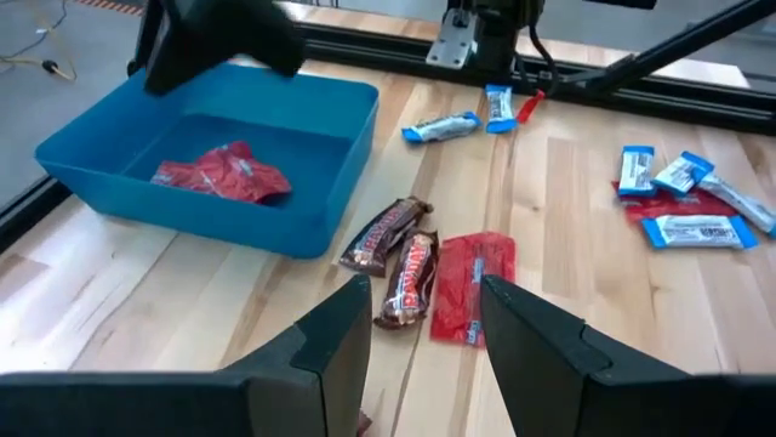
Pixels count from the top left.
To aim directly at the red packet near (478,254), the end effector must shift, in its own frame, down.
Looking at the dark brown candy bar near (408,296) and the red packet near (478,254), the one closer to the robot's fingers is the dark brown candy bar.
